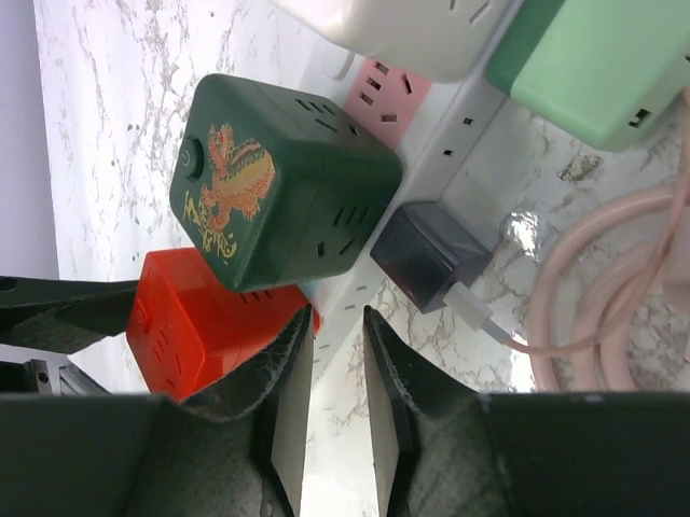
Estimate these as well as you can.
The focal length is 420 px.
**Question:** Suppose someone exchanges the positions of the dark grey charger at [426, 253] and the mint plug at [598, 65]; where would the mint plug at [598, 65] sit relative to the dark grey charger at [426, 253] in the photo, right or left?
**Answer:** left

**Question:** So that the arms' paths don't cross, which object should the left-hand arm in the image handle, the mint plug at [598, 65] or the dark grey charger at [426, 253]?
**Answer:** the dark grey charger

